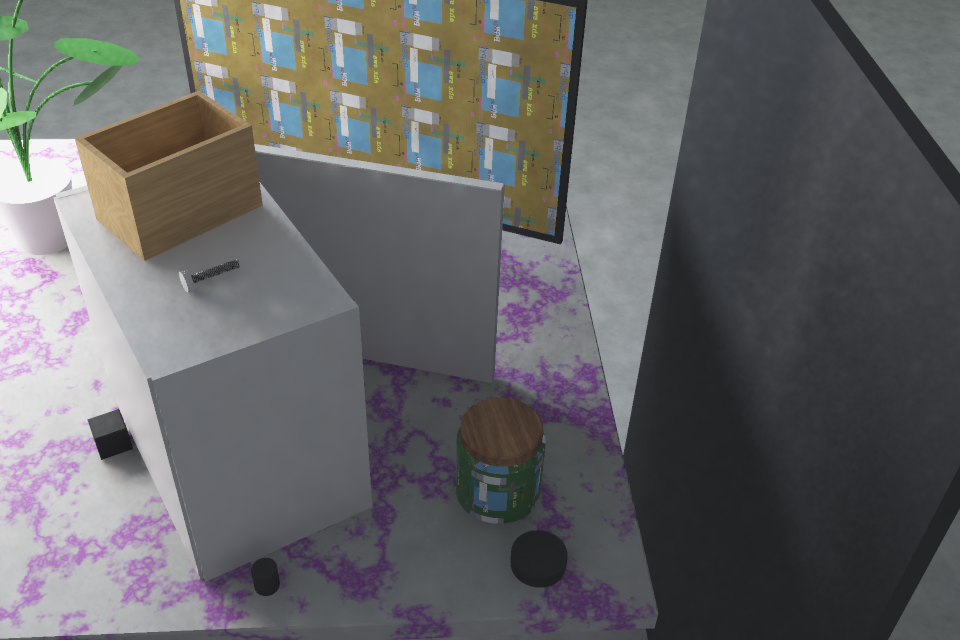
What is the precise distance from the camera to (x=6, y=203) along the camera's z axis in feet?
4.11

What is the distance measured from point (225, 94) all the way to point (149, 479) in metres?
0.51

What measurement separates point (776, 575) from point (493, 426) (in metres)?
0.48

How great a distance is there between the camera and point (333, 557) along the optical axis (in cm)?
98.5

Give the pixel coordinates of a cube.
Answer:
(110, 434)

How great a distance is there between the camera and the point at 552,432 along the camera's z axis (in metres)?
1.12

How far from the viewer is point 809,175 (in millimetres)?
1109

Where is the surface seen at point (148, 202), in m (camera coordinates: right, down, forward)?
(-0.282, -0.100, 0.864)

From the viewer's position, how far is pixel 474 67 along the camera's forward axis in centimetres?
112.8

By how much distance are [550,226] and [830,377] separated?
0.37m

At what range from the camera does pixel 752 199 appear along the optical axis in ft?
4.25

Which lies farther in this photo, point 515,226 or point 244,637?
point 515,226

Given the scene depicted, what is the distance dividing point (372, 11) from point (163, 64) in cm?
270.9

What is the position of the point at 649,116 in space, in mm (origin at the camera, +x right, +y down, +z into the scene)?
(570, -684, 3410)

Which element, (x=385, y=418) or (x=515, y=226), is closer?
(x=385, y=418)

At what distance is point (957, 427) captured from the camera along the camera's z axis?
820 millimetres

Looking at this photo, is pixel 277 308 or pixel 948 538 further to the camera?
pixel 948 538

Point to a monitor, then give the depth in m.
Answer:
[405, 86], 1.176 m

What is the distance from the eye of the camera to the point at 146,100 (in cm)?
339.4
